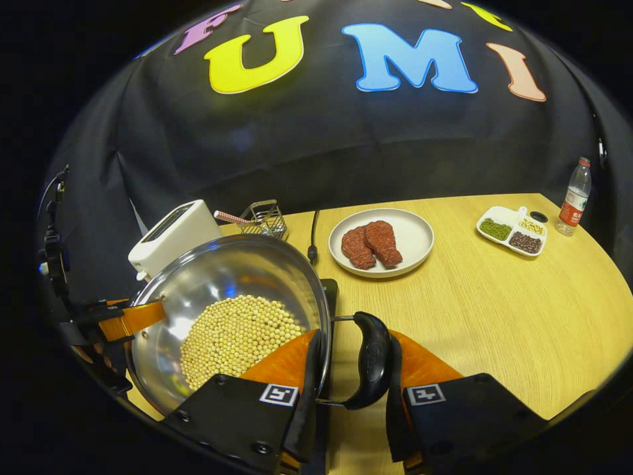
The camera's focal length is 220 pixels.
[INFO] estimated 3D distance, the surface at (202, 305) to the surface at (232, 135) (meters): 0.529
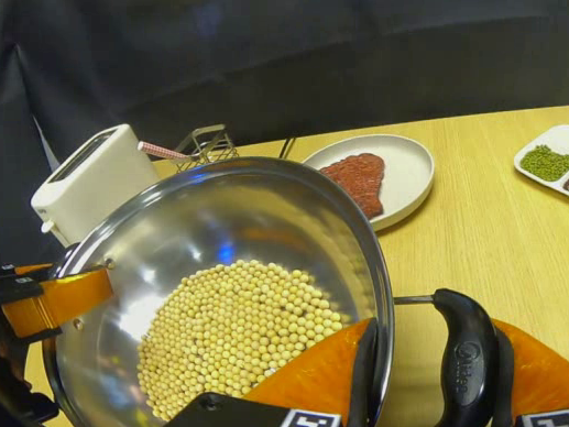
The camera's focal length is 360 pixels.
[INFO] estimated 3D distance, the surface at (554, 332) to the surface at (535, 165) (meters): 0.264
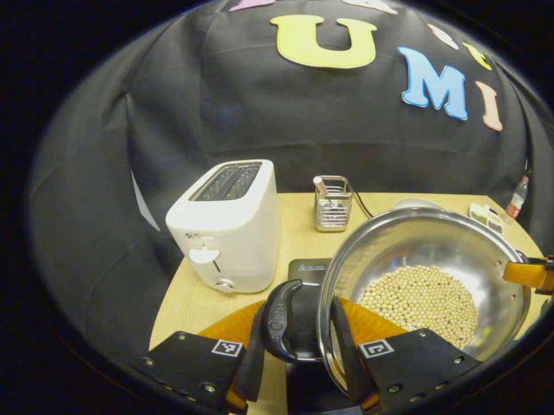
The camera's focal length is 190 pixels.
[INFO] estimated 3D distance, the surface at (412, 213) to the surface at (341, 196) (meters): 0.194
